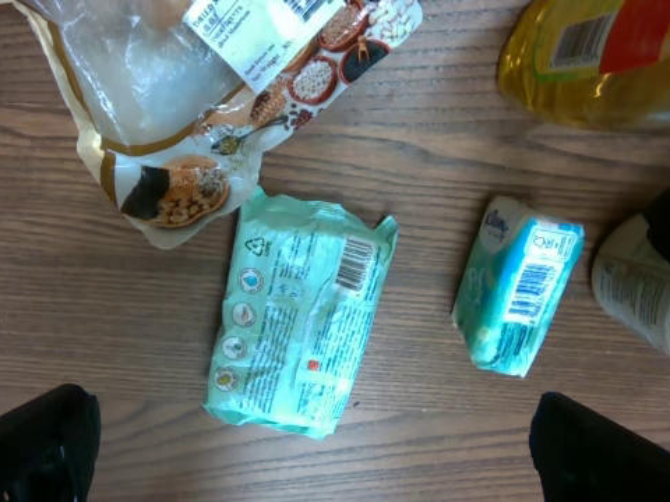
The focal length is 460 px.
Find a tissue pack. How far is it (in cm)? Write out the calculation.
Pixel: (517, 285)
Edge pixels: (481, 369), (539, 215)
Size in pixels = √((539 - 481)² + (369 - 215)²) = 165 px
True size ≈ 7.5 cm
Distance from the camera = focal length · true size / size in pixels = 460 · 7.5 / 165 = 20.9 cm
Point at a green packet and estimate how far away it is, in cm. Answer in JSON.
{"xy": [303, 314], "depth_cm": 22.6}
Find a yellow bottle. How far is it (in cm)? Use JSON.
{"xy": [619, 56], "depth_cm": 13.5}
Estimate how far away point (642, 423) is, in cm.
28.0
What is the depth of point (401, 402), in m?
0.271
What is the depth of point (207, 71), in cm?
17.8
